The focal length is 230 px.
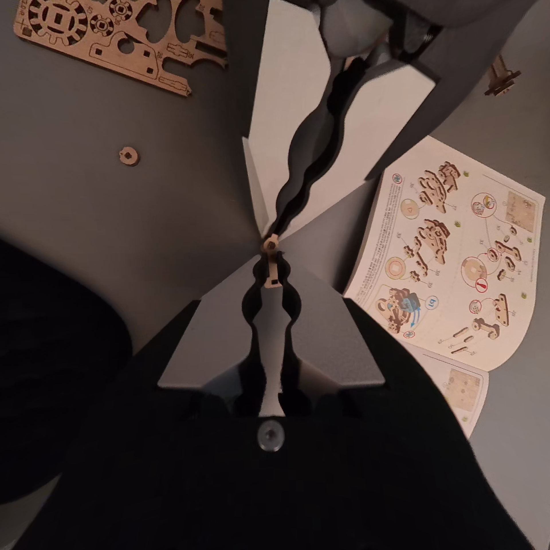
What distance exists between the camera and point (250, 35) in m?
0.07

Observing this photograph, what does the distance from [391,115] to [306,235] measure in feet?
0.27

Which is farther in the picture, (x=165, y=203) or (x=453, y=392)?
(x=453, y=392)

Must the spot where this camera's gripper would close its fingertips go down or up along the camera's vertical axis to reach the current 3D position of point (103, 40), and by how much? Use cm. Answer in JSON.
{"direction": "up", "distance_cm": 12.6}

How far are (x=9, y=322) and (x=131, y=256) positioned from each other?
65mm

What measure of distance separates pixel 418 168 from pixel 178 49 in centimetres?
17.8

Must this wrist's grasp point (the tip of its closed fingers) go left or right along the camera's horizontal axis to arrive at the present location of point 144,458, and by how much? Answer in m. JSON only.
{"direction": "left", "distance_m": 0.025}

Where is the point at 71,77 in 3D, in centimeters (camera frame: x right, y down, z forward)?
(-12.2, -11.8, 13.8)

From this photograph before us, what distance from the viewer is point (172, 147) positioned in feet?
0.48

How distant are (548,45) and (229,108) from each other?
0.27 meters

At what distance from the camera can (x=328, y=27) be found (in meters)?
0.08

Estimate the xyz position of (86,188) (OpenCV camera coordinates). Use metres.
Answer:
(-0.114, -0.053, 0.140)

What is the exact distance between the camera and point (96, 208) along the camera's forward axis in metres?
0.14

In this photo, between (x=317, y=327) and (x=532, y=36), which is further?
(x=532, y=36)

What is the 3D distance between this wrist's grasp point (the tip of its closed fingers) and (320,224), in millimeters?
42

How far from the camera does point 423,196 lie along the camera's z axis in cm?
16.6

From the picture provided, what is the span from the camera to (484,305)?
16.5 cm

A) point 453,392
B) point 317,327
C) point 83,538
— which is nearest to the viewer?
point 83,538

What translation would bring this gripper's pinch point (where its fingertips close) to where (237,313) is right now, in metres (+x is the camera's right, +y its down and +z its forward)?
(-0.013, 0.028, -0.064)

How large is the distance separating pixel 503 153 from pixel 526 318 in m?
0.13

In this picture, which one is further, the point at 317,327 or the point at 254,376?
the point at 254,376

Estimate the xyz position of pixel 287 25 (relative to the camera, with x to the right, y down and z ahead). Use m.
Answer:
(0.004, -0.079, 0.073)

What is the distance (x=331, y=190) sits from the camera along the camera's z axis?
0.12 meters

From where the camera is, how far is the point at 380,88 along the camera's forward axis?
0.08 m

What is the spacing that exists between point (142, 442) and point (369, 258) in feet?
0.47

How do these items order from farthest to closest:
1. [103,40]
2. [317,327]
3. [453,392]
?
[453,392] > [103,40] > [317,327]
